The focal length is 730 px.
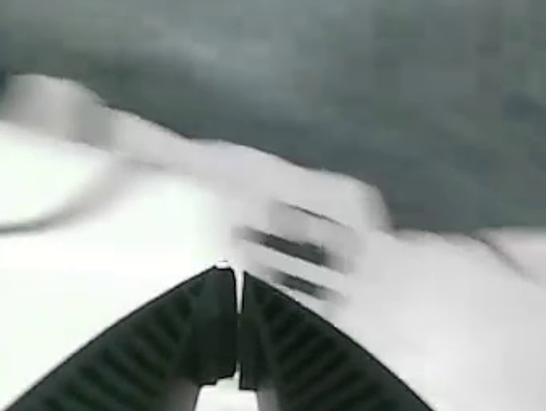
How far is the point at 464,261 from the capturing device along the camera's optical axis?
0.533ft

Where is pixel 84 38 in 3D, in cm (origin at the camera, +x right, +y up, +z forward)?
(-4.1, 3.6, 15.7)

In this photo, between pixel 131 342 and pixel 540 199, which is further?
pixel 540 199

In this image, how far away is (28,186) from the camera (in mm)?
164

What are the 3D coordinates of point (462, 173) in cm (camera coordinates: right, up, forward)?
(4.1, 0.7, 15.9)

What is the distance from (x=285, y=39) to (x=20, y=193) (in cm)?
6.9

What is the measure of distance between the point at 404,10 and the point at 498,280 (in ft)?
0.20

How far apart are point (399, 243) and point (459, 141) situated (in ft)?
0.08

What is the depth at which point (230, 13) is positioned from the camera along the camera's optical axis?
0.508 feet

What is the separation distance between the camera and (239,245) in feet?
0.52

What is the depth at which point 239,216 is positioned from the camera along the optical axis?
0.16 metres

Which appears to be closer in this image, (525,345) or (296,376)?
(296,376)

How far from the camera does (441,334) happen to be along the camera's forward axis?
0.534 ft

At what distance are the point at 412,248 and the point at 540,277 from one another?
0.093ft

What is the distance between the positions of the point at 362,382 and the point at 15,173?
3.86 inches

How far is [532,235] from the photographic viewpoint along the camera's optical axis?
16.1 centimetres

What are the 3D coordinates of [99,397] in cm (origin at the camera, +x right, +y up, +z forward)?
(-2.3, -2.5, 9.8)

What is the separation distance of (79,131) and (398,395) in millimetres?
95

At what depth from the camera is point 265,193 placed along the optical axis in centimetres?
16.1

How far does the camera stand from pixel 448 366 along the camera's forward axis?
0.16 meters

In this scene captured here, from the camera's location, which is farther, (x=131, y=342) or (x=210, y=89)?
(x=210, y=89)
